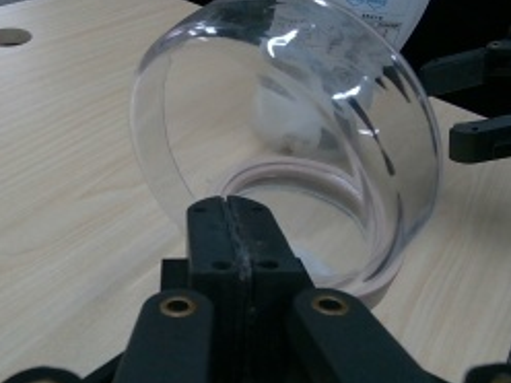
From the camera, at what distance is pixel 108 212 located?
0.949ft

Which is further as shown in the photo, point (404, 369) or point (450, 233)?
point (450, 233)

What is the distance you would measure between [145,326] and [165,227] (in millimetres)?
229

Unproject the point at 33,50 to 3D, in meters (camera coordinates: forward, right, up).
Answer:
(0.442, -0.232, 0.149)

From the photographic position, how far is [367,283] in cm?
16.3

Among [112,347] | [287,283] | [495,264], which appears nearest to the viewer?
[287,283]

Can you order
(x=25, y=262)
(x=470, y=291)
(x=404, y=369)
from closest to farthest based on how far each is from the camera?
(x=404, y=369) → (x=25, y=262) → (x=470, y=291)

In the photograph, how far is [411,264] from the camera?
1.025ft

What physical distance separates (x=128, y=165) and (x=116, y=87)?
0.122m

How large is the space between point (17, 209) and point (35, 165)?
0.047 m

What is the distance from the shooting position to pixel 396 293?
0.953 feet

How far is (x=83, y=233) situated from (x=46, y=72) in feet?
0.723

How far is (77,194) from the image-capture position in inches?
11.68

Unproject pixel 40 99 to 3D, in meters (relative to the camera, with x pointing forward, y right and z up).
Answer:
(0.376, -0.191, 0.082)

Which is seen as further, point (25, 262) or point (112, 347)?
point (25, 262)

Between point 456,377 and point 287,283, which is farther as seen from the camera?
point 456,377

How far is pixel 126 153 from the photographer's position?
343 millimetres

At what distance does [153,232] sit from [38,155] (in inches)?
4.56

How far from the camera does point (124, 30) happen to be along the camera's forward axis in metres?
0.519

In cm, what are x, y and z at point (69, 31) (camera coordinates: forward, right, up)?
(49.0, -21.3, 18.4)

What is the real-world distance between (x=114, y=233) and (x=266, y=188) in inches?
4.94

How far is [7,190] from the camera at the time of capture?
28.6cm

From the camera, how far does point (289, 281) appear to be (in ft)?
0.272
